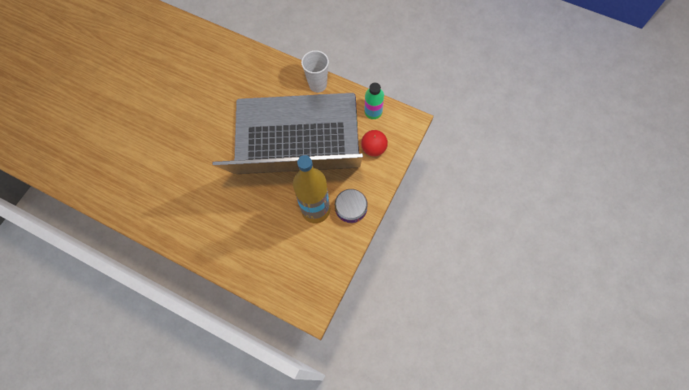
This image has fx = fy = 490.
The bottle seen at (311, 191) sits 1.1 m from the camera.
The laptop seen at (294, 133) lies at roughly 1.4 m from the camera.
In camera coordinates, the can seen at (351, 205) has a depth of 1.3 m.
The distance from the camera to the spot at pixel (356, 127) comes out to 1.4 m.
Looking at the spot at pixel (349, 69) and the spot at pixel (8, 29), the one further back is the spot at pixel (349, 69).
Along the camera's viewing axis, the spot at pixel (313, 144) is 1.3 m out.
